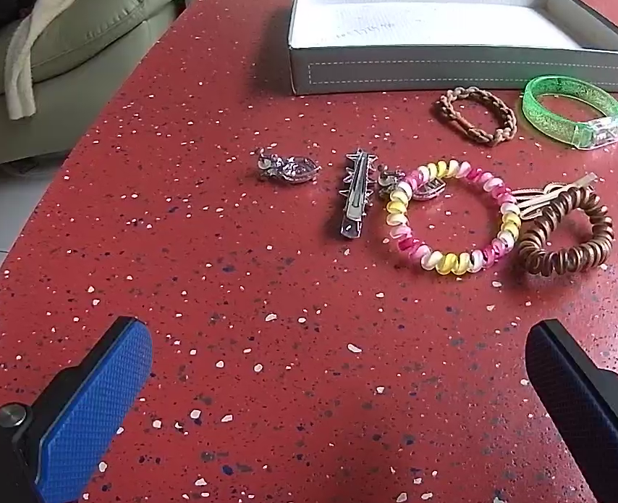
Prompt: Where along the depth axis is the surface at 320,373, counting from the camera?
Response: 16.1 cm.

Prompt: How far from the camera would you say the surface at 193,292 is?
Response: 19.3 cm.

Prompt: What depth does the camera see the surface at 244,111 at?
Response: 28.9 cm.

